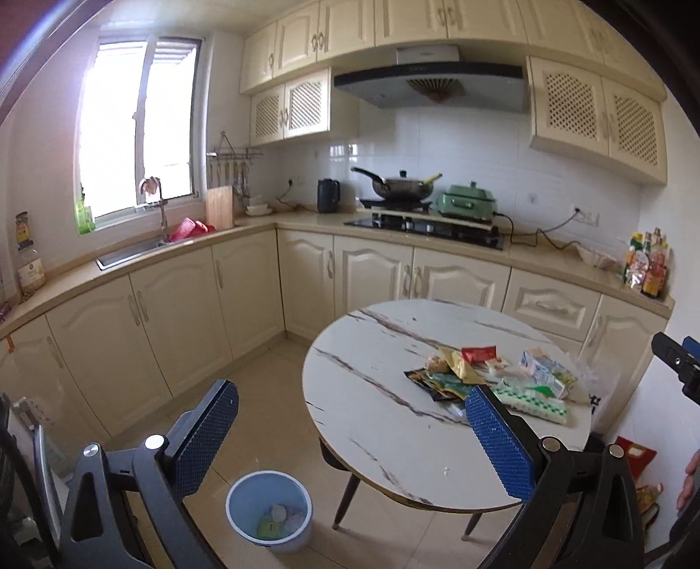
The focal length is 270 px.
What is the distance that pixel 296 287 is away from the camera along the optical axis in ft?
5.72

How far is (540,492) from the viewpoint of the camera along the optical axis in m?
0.05

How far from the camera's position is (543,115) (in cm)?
82.4

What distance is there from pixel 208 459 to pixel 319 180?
6.738ft

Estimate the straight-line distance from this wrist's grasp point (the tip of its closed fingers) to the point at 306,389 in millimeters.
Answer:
352

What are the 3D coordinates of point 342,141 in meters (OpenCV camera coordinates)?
(-0.054, -1.176, 1.829)

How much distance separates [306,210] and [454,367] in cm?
192.8

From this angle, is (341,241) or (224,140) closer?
(341,241)

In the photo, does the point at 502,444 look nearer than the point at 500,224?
Yes

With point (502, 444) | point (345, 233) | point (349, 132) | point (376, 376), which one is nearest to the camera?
point (502, 444)

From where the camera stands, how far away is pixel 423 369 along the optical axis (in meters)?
0.50

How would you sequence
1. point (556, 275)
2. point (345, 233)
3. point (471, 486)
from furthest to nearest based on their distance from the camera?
point (345, 233)
point (556, 275)
point (471, 486)

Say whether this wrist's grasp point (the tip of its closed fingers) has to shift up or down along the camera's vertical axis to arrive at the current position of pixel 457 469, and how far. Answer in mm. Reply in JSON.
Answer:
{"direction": "down", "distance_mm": 186}

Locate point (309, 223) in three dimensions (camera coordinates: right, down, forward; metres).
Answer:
(-0.227, -0.441, 1.547)

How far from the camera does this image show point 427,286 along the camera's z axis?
1.25 meters

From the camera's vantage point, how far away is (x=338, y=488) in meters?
0.95

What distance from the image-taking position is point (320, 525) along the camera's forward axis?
78.5 cm

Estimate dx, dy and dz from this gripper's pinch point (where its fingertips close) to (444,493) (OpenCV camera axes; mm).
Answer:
(116, 199, 142)

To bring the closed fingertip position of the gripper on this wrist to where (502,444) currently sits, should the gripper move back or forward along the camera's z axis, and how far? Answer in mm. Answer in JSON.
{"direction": "back", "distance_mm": 51}

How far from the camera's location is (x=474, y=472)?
11.70 inches

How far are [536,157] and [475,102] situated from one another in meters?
0.46

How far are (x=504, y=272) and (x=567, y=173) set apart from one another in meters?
0.86

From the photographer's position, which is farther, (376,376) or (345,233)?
(345,233)

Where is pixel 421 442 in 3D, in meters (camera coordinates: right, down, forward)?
(0.100, 0.197, 0.354)

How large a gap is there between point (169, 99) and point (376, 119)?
1560 millimetres

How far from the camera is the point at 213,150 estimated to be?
66.60 inches

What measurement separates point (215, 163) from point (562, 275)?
222.9 cm
